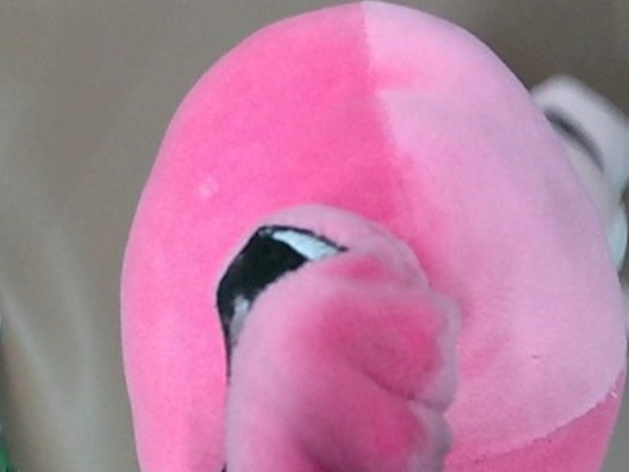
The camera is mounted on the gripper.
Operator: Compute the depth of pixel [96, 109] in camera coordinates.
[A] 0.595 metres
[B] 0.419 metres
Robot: A
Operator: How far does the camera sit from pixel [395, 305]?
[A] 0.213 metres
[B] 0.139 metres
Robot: B
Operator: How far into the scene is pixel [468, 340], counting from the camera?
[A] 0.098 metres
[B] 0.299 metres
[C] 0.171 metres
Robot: C
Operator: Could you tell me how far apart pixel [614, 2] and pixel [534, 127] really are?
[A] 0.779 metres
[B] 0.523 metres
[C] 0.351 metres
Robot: C
